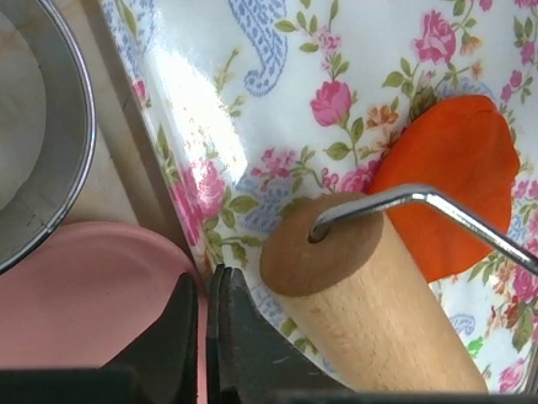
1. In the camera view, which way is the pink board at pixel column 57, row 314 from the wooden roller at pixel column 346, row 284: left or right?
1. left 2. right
1
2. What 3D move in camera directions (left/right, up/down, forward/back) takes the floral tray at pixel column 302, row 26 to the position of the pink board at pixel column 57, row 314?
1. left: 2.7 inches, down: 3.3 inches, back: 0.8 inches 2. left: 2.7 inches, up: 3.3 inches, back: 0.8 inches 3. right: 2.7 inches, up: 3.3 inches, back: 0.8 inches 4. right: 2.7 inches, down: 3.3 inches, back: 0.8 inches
1
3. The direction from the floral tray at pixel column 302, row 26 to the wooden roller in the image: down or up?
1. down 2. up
1
